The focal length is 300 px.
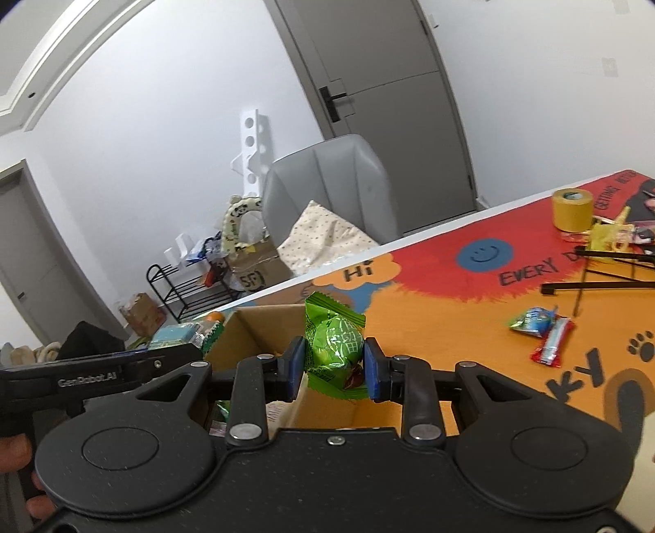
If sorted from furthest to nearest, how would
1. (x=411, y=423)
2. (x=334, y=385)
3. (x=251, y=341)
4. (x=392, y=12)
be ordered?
(x=392, y=12) > (x=251, y=341) > (x=334, y=385) > (x=411, y=423)

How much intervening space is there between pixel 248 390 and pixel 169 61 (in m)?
2.25

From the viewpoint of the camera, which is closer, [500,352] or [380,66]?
[500,352]

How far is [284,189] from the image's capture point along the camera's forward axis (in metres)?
1.09

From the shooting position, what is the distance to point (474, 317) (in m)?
0.36

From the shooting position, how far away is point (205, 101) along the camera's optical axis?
5.324ft

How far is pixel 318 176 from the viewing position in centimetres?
108.5

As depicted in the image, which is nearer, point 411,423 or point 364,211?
point 411,423

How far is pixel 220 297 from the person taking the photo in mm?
2262

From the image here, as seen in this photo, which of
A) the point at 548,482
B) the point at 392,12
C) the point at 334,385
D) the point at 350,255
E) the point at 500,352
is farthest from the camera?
the point at 392,12

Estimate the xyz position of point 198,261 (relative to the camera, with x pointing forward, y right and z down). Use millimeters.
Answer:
(1954, -941, -67)

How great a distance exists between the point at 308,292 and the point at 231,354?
0.22m

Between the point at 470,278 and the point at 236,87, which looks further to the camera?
the point at 236,87

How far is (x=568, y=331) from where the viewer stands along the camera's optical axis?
10.66 inches

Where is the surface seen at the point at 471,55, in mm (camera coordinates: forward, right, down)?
(1134, 675, -1067)

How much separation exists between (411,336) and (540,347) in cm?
16.3

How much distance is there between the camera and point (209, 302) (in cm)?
230.3

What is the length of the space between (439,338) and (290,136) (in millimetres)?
1753

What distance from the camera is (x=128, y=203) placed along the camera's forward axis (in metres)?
1.93

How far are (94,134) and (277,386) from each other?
2609 millimetres

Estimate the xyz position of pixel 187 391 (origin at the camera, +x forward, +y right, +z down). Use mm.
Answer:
(71, -40, 33)

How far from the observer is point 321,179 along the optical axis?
108.9 cm

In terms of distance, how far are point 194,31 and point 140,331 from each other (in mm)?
2422
